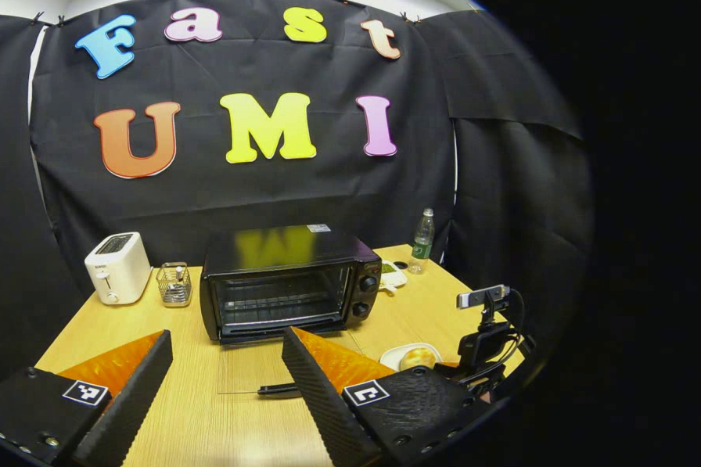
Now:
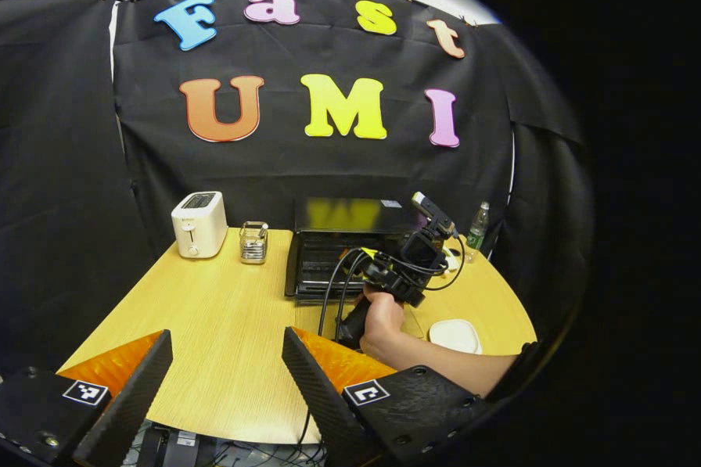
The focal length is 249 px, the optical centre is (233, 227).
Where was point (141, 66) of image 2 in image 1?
[57, 99]
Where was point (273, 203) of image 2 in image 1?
[198, 240]
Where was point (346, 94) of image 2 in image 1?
[269, 112]
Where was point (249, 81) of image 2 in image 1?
[164, 108]
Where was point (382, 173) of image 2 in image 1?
[315, 194]
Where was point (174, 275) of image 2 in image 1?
[97, 323]
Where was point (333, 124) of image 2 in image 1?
[257, 147]
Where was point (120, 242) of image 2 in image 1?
[48, 289]
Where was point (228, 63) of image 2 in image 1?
[145, 90]
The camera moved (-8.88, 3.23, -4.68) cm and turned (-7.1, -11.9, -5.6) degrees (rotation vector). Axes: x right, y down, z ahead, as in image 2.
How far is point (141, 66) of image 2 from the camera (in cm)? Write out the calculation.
In image 1: (57, 99)
Lens distortion: too large to triangulate
Depth by eye ~ 71.1 cm
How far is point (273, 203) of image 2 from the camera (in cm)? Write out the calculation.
In image 1: (198, 240)
Lens distortion: small
With the camera's turn undone = (198, 240) rotated by (7.1, 11.9, 5.6) degrees = (250, 208)
Parallax in x = 250 - 273 = -23 px
Pixels from centre = 250 - 233 = 17 px
Depth = (focal length * move right - pixels from centre * move ahead) / parallax = (249 * (-8.88) - 17 * (-4.68)) / (-23) = (-2211.12 - (-79.56)) / (-23) = -2131.56 / (-23) = 92.7 cm
